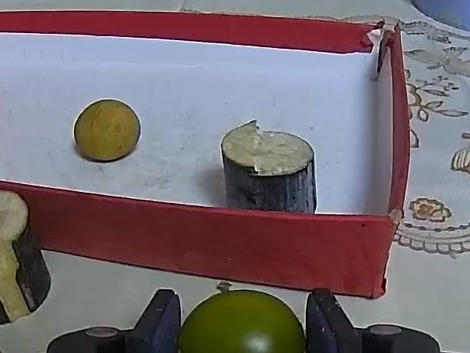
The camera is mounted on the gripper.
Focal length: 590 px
Asked which side of the dark-skinned cut chunk at (269, 170) the small yellow-green fruit at (105, 130) is on, which answer would be the truth, left or right? Format: JSON
Answer: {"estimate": "left"}
Scanning the image from right to left, is the small yellow-green fruit at (105, 130) passed before the dark-skinned cut chunk at (269, 170)? Format: JSON
Answer: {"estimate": "no"}
By the rule that equal-sized things look smaller with distance, which of two equal-sized objects at these positions would seem smallest, the round green fruit at (243, 347) or the small yellow-green fruit at (105, 130)? Format: JSON
Answer: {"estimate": "the small yellow-green fruit"}
With one ping from a sonar on the camera, would it pick up the echo off the dark-skinned cut chunk at (269, 170) after the one off the round green fruit at (243, 347)? Format: JSON
Answer: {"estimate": "yes"}
